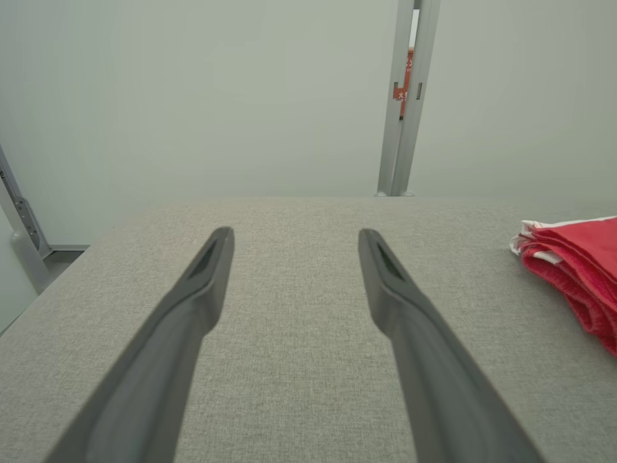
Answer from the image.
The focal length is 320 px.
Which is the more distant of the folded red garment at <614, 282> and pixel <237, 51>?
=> pixel <237, 51>
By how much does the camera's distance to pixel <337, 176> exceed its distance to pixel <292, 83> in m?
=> 0.117 meters
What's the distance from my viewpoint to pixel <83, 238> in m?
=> 0.888 meters
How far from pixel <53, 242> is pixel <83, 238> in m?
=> 0.103 meters
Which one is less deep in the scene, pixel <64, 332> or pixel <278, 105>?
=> pixel <64, 332>
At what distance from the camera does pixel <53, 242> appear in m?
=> 0.892 meters
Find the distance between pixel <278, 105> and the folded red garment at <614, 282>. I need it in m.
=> 0.641 meters
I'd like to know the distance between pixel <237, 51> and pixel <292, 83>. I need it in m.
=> 0.134 meters
